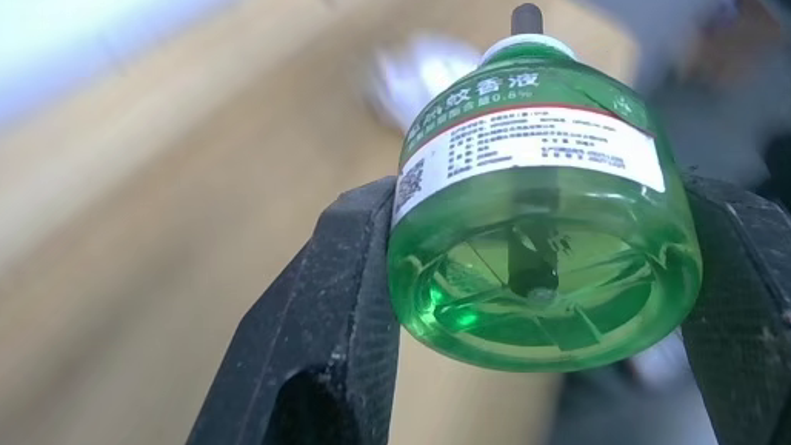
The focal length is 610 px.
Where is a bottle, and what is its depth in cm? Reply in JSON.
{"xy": [534, 208], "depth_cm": 6.8}
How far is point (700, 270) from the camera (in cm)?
7.5
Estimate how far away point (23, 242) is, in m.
0.25
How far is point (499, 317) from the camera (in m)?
0.08
